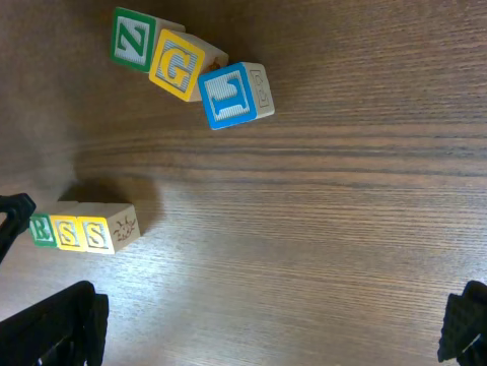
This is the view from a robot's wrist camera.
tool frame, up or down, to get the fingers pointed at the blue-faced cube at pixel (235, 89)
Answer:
The gripper should go up.
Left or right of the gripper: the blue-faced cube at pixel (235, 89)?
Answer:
Easy: left.
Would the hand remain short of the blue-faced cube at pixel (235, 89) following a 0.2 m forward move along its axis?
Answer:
No.
